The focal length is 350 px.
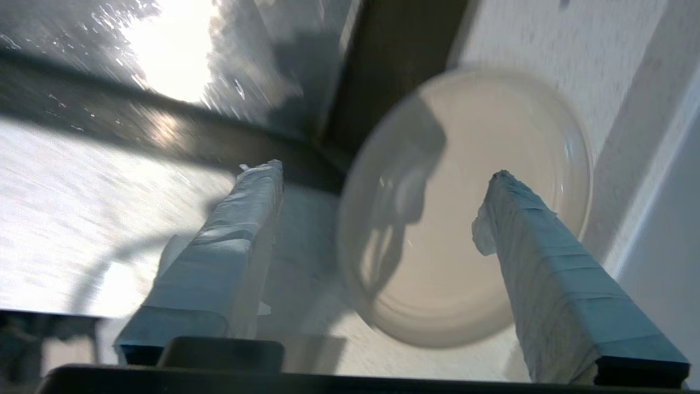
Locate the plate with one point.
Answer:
(465, 235)

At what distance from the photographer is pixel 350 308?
258 millimetres
